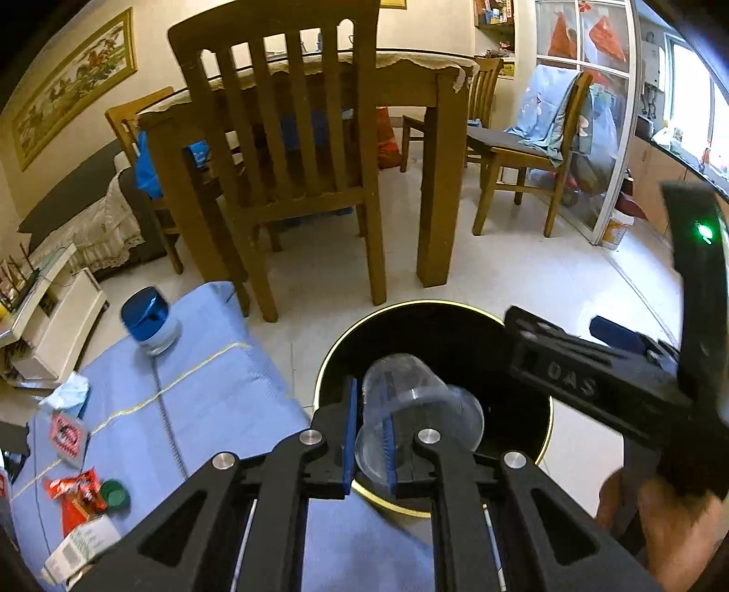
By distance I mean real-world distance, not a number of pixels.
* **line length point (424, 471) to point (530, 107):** 162.5 centimetres
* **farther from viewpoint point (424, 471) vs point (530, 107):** Point (530, 107)
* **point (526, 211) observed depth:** 134.2 centimetres
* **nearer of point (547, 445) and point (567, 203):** Point (547, 445)
